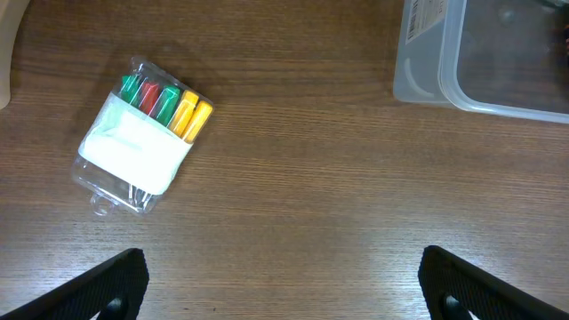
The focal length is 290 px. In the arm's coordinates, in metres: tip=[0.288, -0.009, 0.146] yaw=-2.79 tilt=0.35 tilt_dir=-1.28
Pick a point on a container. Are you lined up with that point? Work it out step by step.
Container: at (137, 142)
Where the gripper would land: (280, 179)
Gap right in the image ≈ -0.107 m
Gap up in the image ≈ 0.034 m
Image right, in the arm's axes = (cos(yaw), sin(yaw)) = (cos(-2.79), sin(-2.79)) = (-0.939, -0.344)
Image up, in the arm's axes = (-sin(yaw), cos(yaw)) = (0.344, -0.939)
Move = gap right × image right + gap up × image up = -0.107 × (-0.939, -0.344) + 0.034 × (0.344, -0.939) = (0.112, 0.005) m
New position = tip + move = (0.288, -0.009) + (0.112, 0.005) = (0.400, -0.004) m
Length of the move = √(0.112² + 0.005²) = 0.112 m
Lined up (within 0.02 m)? 0.112 ≥ 0.02, so no
